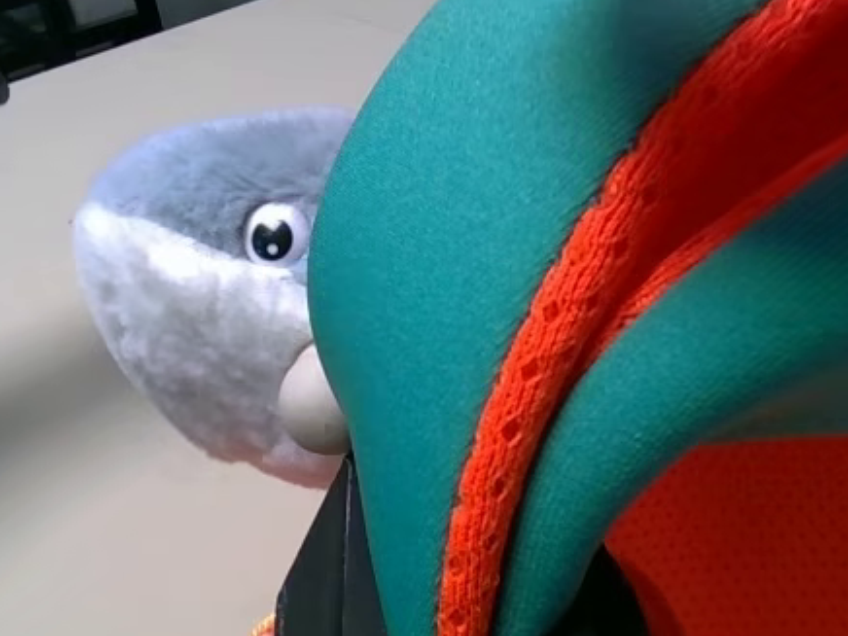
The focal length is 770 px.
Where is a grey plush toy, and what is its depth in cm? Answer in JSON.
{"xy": [189, 230], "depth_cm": 11.6}
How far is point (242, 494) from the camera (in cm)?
31.7
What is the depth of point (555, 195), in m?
0.06
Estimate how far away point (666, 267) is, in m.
0.06
